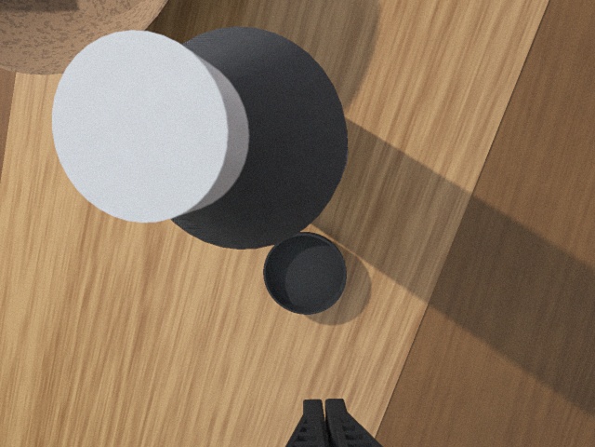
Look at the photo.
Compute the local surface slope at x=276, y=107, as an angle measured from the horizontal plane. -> about 62 degrees
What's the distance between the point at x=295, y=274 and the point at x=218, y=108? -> about 0.202 m
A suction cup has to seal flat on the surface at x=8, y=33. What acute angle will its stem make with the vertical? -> about 52 degrees
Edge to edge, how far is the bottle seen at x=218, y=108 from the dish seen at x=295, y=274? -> about 0.018 m
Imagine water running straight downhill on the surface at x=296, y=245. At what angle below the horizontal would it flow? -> about 0 degrees
